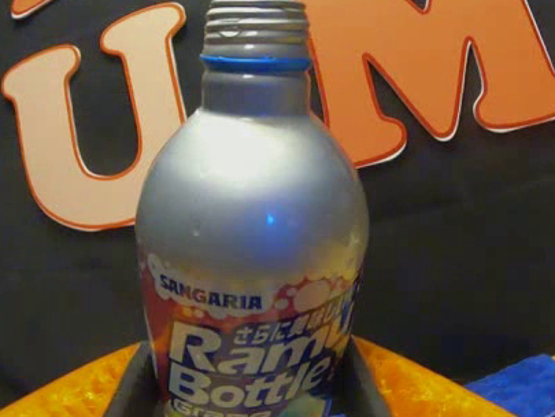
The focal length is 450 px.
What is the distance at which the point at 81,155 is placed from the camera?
0.523m

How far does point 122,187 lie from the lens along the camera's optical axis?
1.698ft

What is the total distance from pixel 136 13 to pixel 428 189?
1.488 ft

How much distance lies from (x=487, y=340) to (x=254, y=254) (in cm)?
53.6

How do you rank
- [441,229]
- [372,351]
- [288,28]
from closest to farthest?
[288,28] < [372,351] < [441,229]

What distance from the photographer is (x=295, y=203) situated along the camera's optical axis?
92 mm

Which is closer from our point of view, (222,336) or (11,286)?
(222,336)

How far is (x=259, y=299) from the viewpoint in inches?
3.76

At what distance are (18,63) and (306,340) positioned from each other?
2.103 ft

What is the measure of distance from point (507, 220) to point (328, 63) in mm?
309

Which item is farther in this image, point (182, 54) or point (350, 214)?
point (182, 54)

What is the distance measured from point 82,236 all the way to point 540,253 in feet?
1.946

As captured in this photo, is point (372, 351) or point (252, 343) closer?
point (252, 343)

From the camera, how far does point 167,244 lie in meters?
0.096

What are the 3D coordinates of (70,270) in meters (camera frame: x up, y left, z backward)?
(-0.100, 0.270, -0.529)

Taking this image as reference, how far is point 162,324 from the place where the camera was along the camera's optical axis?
4.32 inches

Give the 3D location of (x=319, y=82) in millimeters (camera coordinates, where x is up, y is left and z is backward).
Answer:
(162, -51, -482)

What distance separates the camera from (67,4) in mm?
529

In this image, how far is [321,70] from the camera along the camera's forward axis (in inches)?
18.95

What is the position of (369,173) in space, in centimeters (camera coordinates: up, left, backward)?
(4.3, -10.5, -49.0)

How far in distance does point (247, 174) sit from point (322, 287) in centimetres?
3.5

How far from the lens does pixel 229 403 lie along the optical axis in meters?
0.115

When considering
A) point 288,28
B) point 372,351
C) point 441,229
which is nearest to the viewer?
point 288,28
